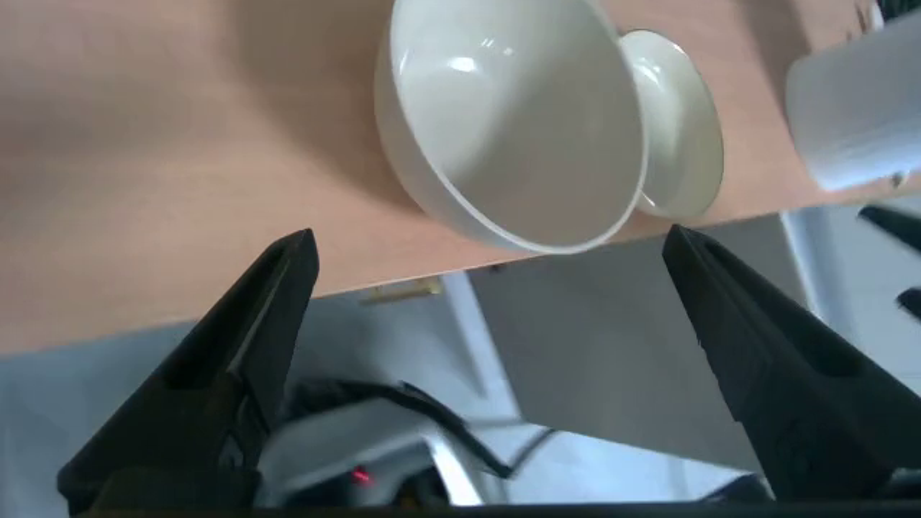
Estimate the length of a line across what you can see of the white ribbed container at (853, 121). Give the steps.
Real span ≈ 14.8 cm
Edges: (853, 41), (853, 186)
Span in the image = 186 - 41 = 145 px
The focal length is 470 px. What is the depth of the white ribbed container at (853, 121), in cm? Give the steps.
Distance from the camera = focal length × real span / span in the image = 470 × 14.8 / 145 = 48.0 cm
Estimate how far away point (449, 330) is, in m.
1.134
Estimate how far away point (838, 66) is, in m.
0.469
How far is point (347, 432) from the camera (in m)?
0.780
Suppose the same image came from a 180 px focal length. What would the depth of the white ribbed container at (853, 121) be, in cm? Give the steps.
Distance from the camera = focal length × real span / span in the image = 180 × 14.8 / 145 = 18.4 cm
